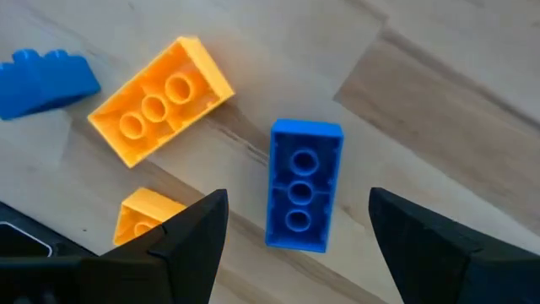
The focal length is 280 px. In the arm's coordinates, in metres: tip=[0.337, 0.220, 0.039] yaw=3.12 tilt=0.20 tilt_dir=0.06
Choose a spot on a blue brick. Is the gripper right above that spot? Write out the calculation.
Blue brick: at (305, 186)
Where the gripper would land: (305, 178)
Offset right in the picture: about 0.000 m
Offset up in the picture: about -0.005 m
Picture right, in the arm's axes = (cos(yaw), sin(yaw)) = (cos(3.12), sin(3.12)) = (-1.000, 0.022)
Picture up, in the arm's axes = (-sin(yaw), cos(yaw)) = (-0.022, -1.000)
Move = offset right * picture right + offset up * picture up = 0.000 * (-1.000, 0.022) + (-0.005) * (-0.022, -1.000) = (0.000, 0.005) m
Goal = tip + move = (0.337, 0.220) + (0.000, 0.005) = (0.337, 0.225) m
Distance to move = sqrt(0.000^2 + 0.005^2) = 0.005 m
Lined up (within 0.02 m)? 0.005 < 0.02, so yes
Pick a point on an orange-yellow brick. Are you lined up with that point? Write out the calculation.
Orange-yellow brick: at (160, 100)
Where the gripper would land: (305, 178)
Offset right in the picture: about -0.070 m
Offset up in the picture: about 0.034 m
Picture right, in the arm's axes = (cos(yaw), sin(yaw)) = (cos(3.12), sin(3.12)) = (-1.000, 0.022)
Picture up, in the arm's axes = (-sin(yaw), cos(yaw)) = (-0.022, -1.000)
Move = offset right * picture right + offset up * picture up = -0.070 * (-1.000, 0.022) + 0.034 * (-0.022, -1.000) = (0.069, -0.036) m
Goal = tip + move = (0.337, 0.220) + (0.069, -0.036) = (0.406, 0.184) m
Distance to move = sqrt(0.069^2 + (-0.036)^2) = 0.078 m
Lined up (within 0.02 m)? 0.078 >= 0.02, so no
